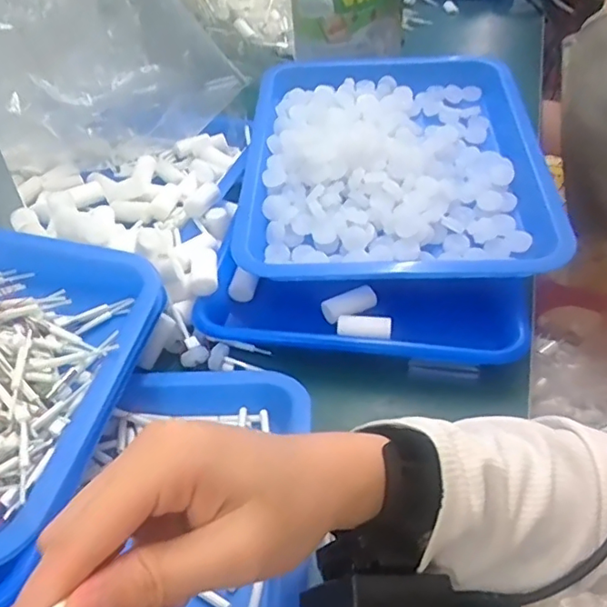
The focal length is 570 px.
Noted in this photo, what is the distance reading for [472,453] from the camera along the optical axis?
0.255 meters

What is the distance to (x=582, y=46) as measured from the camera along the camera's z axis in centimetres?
72.2

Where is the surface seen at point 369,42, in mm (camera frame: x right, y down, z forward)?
(78, -309, 679)

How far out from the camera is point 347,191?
504 millimetres

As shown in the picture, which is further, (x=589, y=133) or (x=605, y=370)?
(x=605, y=370)

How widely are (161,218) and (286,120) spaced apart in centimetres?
15.8

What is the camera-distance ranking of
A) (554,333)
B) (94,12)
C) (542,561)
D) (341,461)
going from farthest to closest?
(554,333) > (94,12) > (542,561) > (341,461)

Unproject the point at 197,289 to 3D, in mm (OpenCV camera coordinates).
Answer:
(-81, -11, 441)

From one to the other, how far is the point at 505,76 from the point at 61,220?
1.478 feet

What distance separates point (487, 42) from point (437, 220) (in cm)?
76.6

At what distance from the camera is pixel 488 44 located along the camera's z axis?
42.26 inches

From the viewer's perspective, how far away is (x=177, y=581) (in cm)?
17.6

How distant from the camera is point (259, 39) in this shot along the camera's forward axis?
2.975 ft

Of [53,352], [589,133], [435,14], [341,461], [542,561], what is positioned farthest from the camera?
[435,14]

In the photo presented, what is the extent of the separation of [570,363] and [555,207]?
25.05 inches

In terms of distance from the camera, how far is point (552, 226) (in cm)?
44.4

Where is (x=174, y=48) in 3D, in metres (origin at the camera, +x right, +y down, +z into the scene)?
(-0.138, -0.273, 0.619)

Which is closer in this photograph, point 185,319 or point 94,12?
point 185,319

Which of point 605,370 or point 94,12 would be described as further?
point 605,370

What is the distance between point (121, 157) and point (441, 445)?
0.539 meters

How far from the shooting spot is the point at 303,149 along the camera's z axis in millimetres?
513

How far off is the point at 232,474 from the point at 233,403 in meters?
0.195

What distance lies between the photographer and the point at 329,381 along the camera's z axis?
0.420 m
